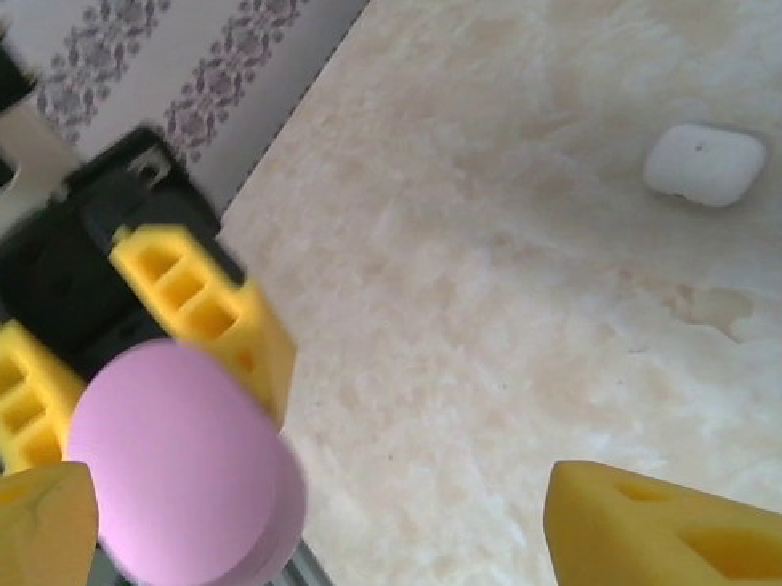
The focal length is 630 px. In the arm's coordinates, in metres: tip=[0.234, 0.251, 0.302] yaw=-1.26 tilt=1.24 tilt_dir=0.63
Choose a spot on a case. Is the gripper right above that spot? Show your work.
Case: at (181, 465)
Where the gripper would land: below the image
Offset right in the image ≈ -0.043 m
Offset up in the image ≈ 0.016 m
Image right, in the arm's axes = (cos(yaw), sin(yaw)) = (cos(-1.26), sin(-1.26)) = (0.306, -0.952)
Image up, in the arm's axes = (-sin(yaw), cos(yaw)) = (0.952, 0.306)
Move = offset right × image right + offset up × image up = -0.043 × (0.306, -0.952) + 0.016 × (0.952, 0.306) = (0.002, 0.046) m
Target = tip + move = (0.234, 0.251) + (0.002, 0.046) = (0.236, 0.297) m
Length of the move = √(0.002² + 0.046²) = 0.046 m
Lined up (within 0.02 m)? 0.046 ≥ 0.02, so no
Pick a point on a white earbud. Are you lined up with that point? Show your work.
White earbud: at (705, 164)
Where the gripper would land: below the image
Offset right in the image ≈ 0.063 m
Offset up in the image ≈ 0.233 m
Image right, in the arm's axes = (cos(yaw), sin(yaw)) = (cos(-1.26), sin(-1.26)) = (0.306, -0.952)
Image up, in the arm's axes = (-sin(yaw), cos(yaw)) = (0.952, 0.306)
Move = offset right × image right + offset up × image up = 0.063 × (0.306, -0.952) + 0.233 × (0.952, 0.306) = (0.241, 0.011) m
Target = tip + move = (0.234, 0.251) + (0.241, 0.011) = (0.475, 0.262) m
Length of the move = √(0.241² + 0.011²) = 0.241 m
Lined up (within 0.02 m)? 0.241 ≥ 0.02, so no
